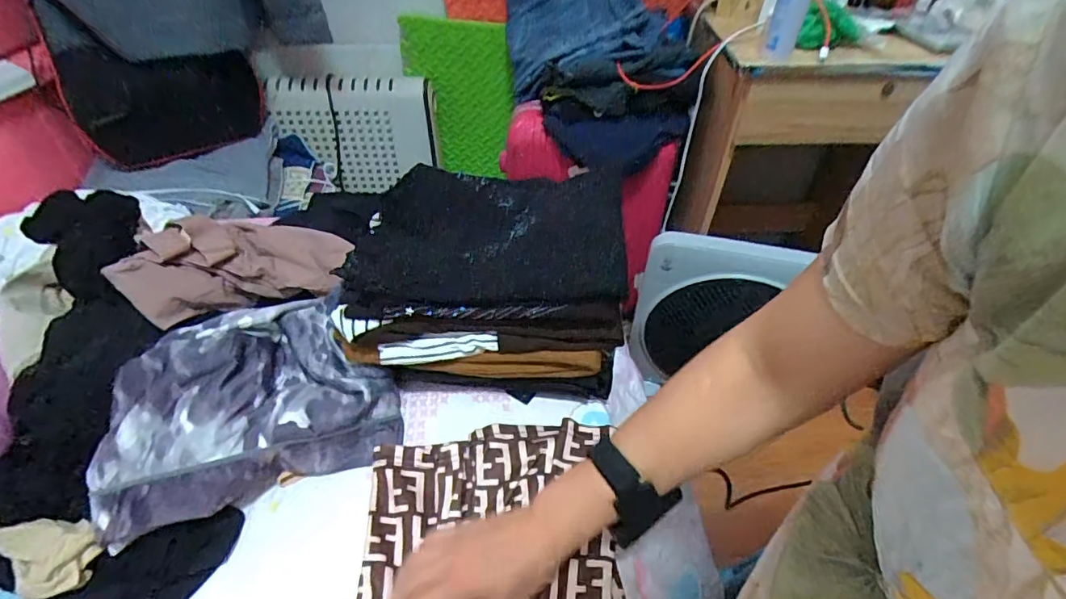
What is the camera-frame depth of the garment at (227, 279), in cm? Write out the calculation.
Edge pixels: (114, 287), (340, 237)
Physical size across the line of sight ≈ 29.0 cm
Size in pixels = √((340 − 114)² + (287 − 237)²) = 231 px
Focal length ≈ 500 px
Distance from the camera = focal length × physical size ÷ size in pixels = 500 × 29.0 ÷ 231 = 62.8 cm
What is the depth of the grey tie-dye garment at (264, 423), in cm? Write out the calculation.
Edge pixels: (87, 481), (392, 377)
Physical size across the line of sight ≈ 34.7 cm
Size in pixels = √((392 − 87)² + (481 − 377)²) = 322 px
Distance from the camera = focal length × physical size ÷ size in pixels = 500 × 34.7 ÷ 322 = 53.9 cm
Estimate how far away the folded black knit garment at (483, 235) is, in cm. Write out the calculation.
Edge pixels: (338, 270), (627, 279)
Physical size across the line of sight ≈ 32.8 cm
Size in pixels = √((627 − 338)² + (279 − 270)²) = 289 px
Distance from the camera = focal length × physical size ÷ size in pixels = 500 × 32.8 ÷ 289 = 56.7 cm
